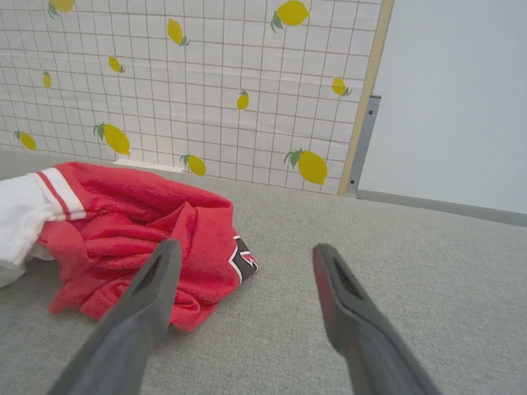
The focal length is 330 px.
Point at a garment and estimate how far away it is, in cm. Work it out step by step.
Pixel: (96, 212)
Opposite edges: (97, 318), (117, 168)
Span in pixels = √((117 − 97)² + (318 − 168)²) = 151 px
Actual span ≈ 11.0 cm
Distance from the camera = focal length × actual span ÷ span in pixels = 330 × 11.0 ÷ 151 = 24.0 cm
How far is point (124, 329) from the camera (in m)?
0.08
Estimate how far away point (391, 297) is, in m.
0.26
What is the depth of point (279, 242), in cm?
31.4
